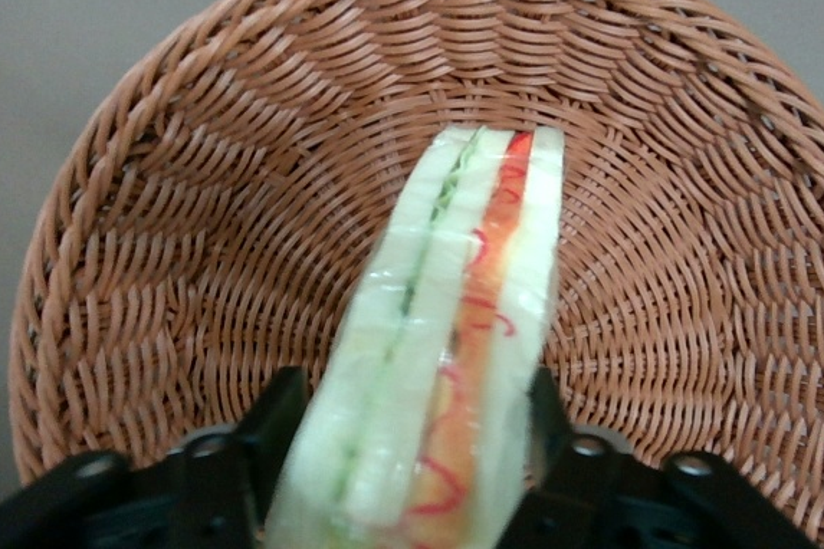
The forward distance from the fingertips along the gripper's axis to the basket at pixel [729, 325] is 6 cm.
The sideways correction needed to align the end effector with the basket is 12 cm to the right.
